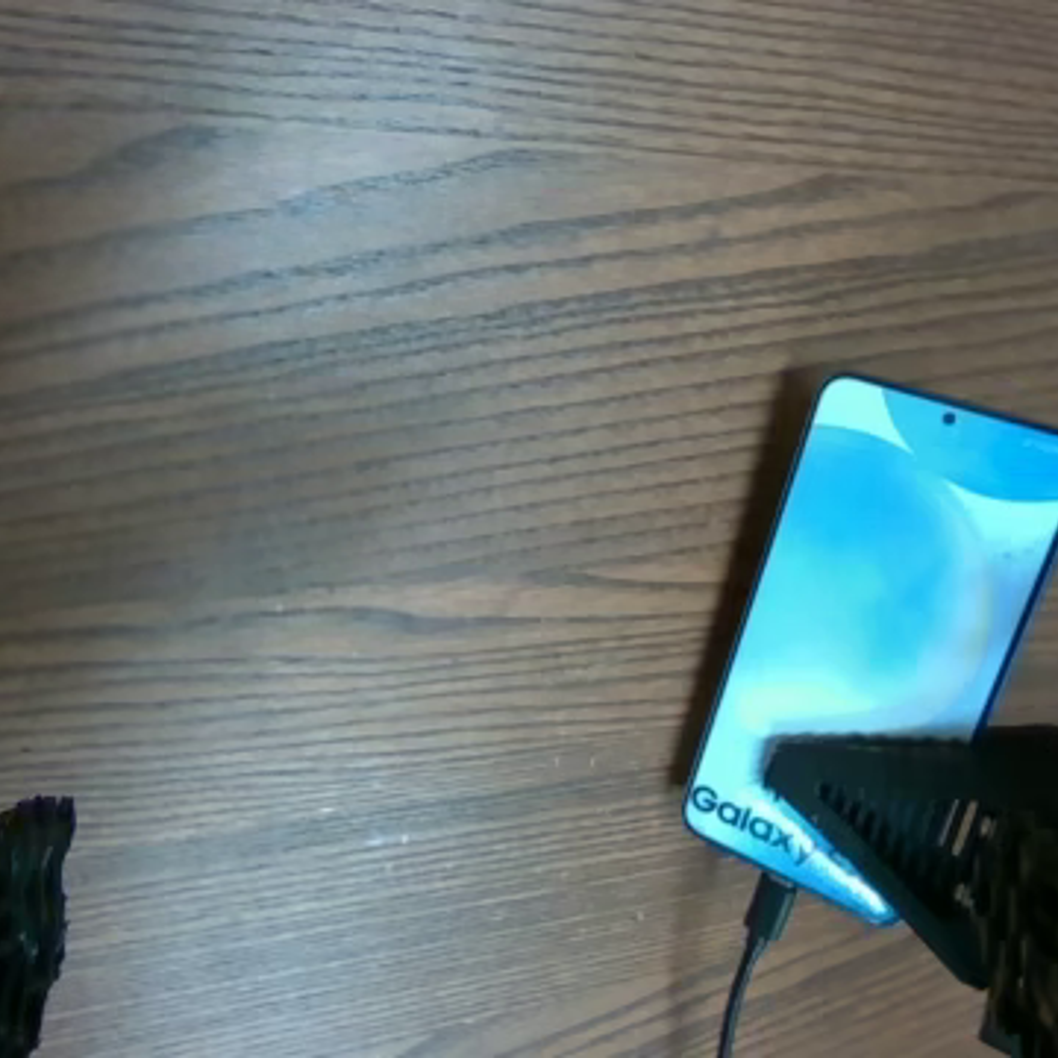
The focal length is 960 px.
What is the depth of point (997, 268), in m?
0.318
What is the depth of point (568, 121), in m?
0.255
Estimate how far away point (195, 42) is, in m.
0.220
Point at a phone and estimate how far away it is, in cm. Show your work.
Location: (936, 486)
Endpoints: (775, 872), (965, 407)
Size in the image = √((965 − 775)² + (872 − 407)²) = 502 px
True size ≈ 15.8 cm
Depth = focal length × true size ÷ size in the image = 960 × 15.8 ÷ 502 = 30.2 cm
